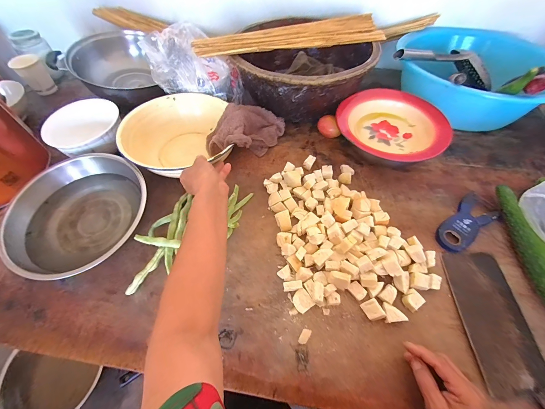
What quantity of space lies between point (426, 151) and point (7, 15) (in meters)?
1.371

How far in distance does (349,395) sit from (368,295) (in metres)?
0.146

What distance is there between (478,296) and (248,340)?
383 mm

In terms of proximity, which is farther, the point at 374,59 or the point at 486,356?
the point at 374,59

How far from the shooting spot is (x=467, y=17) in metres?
1.006

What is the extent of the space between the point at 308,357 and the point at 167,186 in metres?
0.411

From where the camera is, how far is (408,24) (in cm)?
69.7

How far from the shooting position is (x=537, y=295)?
1.290 ft

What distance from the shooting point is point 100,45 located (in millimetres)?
625

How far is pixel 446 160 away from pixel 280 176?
0.386 metres

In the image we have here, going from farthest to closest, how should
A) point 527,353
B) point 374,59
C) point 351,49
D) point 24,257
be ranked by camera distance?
point 351,49 > point 374,59 > point 24,257 > point 527,353

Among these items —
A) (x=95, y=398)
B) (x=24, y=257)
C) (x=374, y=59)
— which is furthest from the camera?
(x=95, y=398)

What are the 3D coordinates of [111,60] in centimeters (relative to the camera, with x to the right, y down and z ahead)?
(-42.2, -37.9, 65.1)

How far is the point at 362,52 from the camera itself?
0.705 meters

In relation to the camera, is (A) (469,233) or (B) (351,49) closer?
(A) (469,233)

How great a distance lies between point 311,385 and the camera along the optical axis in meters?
0.365

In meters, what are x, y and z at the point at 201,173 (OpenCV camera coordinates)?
(-0.112, -0.049, 0.389)

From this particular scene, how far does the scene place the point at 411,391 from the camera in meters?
0.358

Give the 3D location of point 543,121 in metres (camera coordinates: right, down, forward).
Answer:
(0.709, -0.219, 0.650)

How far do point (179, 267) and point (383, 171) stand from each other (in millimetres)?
467

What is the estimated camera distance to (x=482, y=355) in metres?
0.369

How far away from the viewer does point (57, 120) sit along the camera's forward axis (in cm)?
50.8
